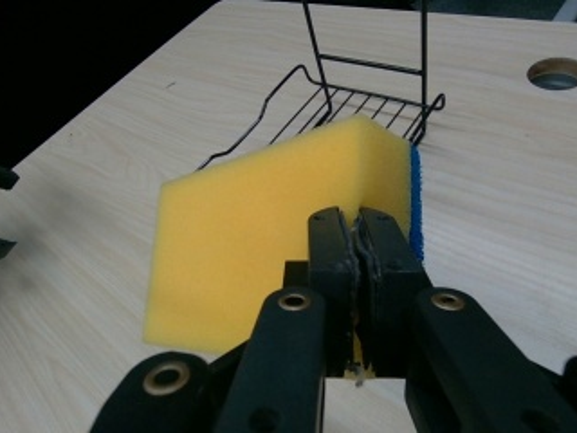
Prompt: Which is closer to where the photo was taken from, the spot at pixel (159, 60) or the spot at pixel (103, 334)?
Response: the spot at pixel (103, 334)

Prompt: Find the distance between the spot at pixel (556, 204) and the camera.
Response: 27.0 cm

Prompt: How far off is the spot at pixel (146, 165) from whoever took this picture?
Response: 45.2 cm

Prompt: the spot at pixel (485, 166) or the spot at pixel (433, 112) nearer to camera
Response: the spot at pixel (485, 166)

Prompt: Can you measure the spot at pixel (146, 165) to the spot at pixel (143, 298)?
Response: 17.4 cm

Prompt: Distance of the spot at pixel (433, 112) relative to the spot at pixel (556, 204)?
Response: 14.0 cm

Prompt: Is the spot at pixel (143, 298) in excess of 14 cm from the lens? Yes or no?
Response: yes

Prompt: How much distance lies between the spot at pixel (159, 60) and the spot at pixel (485, 166), point to point?
Response: 50.1 cm

